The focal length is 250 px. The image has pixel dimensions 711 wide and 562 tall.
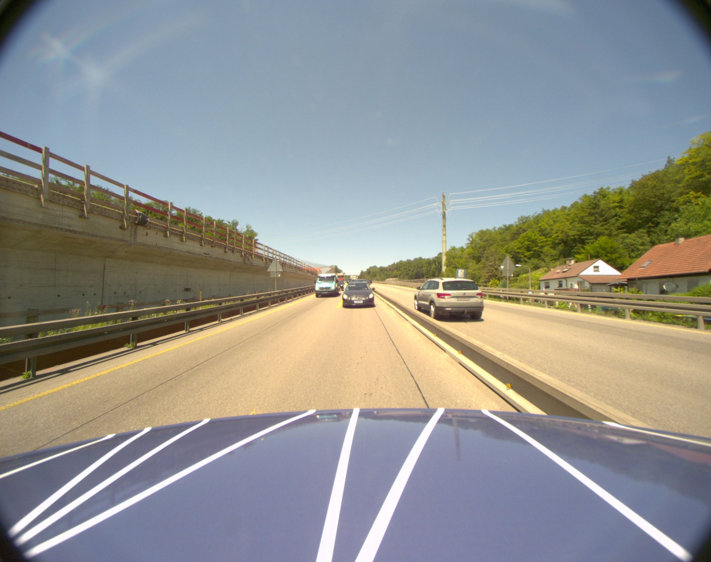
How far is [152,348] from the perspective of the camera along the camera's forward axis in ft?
22.7

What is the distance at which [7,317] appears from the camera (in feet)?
23.8

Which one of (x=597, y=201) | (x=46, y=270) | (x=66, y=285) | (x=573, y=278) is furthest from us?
(x=597, y=201)

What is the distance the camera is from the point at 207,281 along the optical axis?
1696cm

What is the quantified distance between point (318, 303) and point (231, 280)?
7.66m

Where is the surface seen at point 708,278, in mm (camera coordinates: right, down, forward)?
(33882, -457, 24062)

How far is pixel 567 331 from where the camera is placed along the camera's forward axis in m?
7.71

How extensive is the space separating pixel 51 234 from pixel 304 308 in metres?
10.2

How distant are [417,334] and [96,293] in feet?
39.9

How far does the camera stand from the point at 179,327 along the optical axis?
7.64 m

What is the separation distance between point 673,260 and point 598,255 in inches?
1017

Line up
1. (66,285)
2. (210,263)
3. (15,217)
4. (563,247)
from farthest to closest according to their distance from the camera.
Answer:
(563,247) → (210,263) → (66,285) → (15,217)

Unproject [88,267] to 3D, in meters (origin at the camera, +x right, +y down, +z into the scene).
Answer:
(-10.11, -0.62, 9.39)

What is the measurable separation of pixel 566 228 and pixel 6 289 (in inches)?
3922

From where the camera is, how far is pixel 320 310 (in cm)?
1411

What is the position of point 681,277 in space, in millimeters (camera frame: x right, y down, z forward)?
(34389, -622, 26432)

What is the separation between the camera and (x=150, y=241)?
36.0 feet

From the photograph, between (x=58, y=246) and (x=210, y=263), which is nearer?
(x=58, y=246)

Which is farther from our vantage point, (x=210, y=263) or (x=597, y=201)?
(x=597, y=201)

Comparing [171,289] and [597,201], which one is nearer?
[171,289]

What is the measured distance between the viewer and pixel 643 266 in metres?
31.3

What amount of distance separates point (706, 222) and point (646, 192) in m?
32.9

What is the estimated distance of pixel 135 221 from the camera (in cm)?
1016
